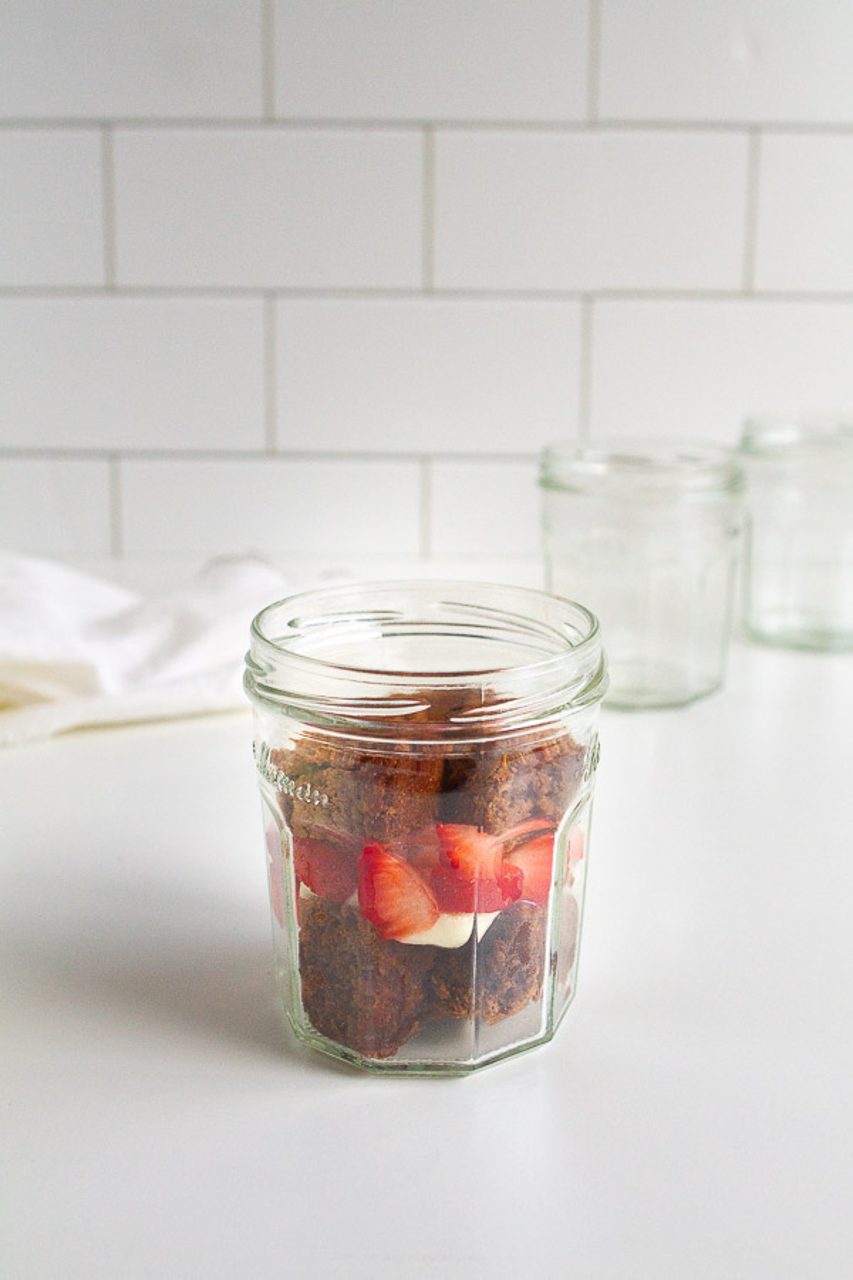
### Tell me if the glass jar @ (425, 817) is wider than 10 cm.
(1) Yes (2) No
(2)

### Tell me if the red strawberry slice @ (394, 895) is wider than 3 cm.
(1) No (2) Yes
(1)

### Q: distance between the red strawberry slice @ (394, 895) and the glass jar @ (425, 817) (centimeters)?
1.9 cm

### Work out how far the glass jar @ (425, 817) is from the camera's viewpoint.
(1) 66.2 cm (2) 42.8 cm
(2)

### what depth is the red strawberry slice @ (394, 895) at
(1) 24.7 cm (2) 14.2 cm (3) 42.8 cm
(3)

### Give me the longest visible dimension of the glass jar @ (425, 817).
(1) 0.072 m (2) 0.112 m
(2)

